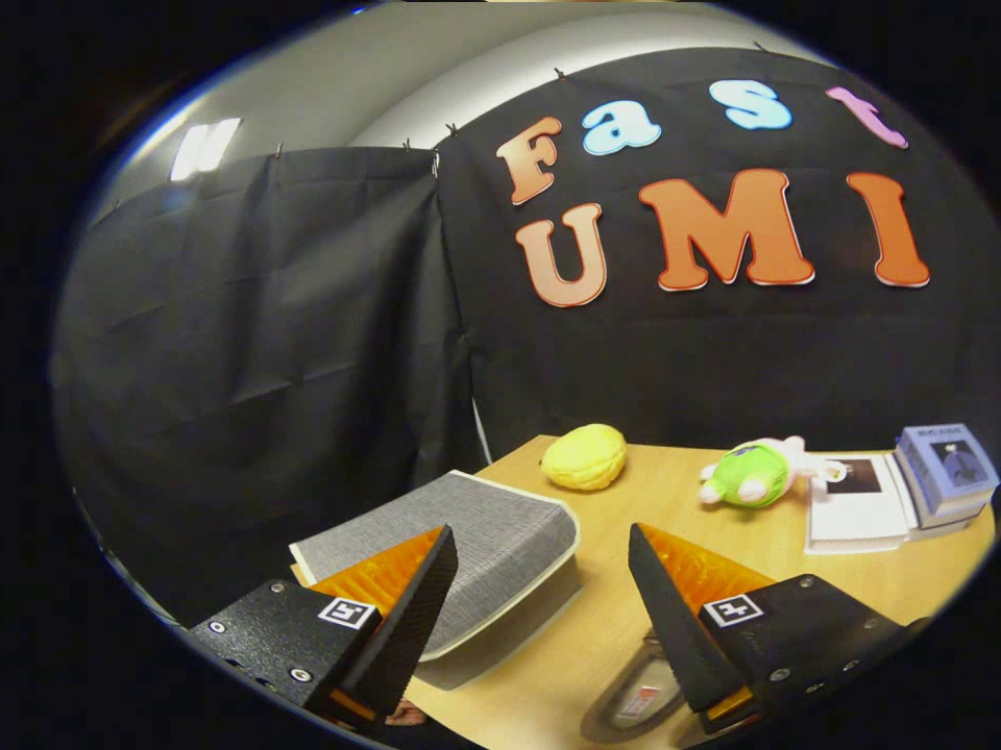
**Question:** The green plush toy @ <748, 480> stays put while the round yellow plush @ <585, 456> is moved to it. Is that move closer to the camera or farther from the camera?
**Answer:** closer

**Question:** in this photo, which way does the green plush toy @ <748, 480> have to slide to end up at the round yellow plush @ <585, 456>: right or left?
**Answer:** left

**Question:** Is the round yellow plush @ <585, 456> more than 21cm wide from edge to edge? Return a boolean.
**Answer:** False

